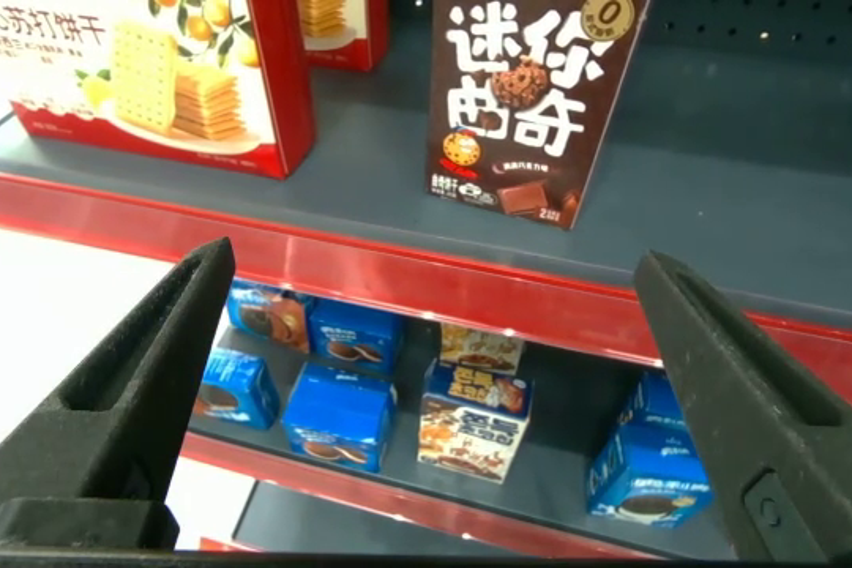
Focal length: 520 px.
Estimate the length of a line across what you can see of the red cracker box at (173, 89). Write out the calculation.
Real span ≈ 18.2 cm
Opposite edges: (13, 89), (308, 89)
Apparent span = 308 - 13 = 295 px
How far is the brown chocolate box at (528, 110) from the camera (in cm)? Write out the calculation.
Real span ≈ 8.3 cm
Opposite edges: (431, 107), (609, 114)
Apparent span = √((609 - 431)² + (114 - 107)²) = 178 px
Depth = focal length · real span / apparent span = 520 · 8.3 / 178 = 24.2 cm
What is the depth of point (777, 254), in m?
0.279
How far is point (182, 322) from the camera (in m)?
0.097
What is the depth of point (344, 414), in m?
0.549
